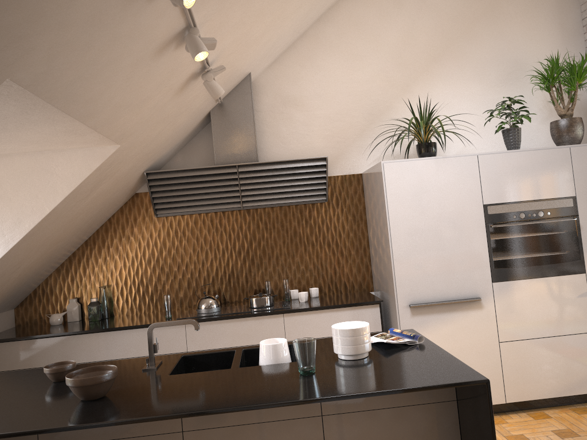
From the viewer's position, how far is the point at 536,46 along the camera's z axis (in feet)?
15.9

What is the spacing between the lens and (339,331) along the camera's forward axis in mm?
2362

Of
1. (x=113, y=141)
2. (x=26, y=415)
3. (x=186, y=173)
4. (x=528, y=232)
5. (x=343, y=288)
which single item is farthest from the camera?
(x=343, y=288)

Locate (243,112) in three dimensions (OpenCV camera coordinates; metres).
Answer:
(-0.43, -0.73, 4.33)

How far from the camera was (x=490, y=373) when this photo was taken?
382 centimetres

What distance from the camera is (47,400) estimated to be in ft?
7.08

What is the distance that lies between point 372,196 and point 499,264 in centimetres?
112

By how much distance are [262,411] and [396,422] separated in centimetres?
59

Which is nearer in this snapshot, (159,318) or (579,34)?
(159,318)

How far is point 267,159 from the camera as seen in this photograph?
462 centimetres

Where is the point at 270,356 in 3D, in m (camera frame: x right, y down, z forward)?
(-0.11, 0.78, 2.52)

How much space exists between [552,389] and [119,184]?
3.66m

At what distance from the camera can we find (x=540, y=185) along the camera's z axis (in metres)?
3.93

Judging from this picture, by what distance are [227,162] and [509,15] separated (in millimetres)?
3031

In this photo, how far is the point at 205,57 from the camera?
2.71 metres

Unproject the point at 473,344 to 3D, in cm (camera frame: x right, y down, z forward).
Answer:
(135, 110, 382)

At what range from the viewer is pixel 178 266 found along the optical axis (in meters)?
4.52

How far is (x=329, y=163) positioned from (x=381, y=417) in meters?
2.75

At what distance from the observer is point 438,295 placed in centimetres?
383

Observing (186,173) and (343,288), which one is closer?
(186,173)

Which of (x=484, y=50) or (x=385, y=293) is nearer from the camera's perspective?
(x=385, y=293)

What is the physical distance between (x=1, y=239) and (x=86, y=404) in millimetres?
1658

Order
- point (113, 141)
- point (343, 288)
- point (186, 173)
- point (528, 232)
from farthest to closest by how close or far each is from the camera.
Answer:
point (343, 288)
point (186, 173)
point (528, 232)
point (113, 141)
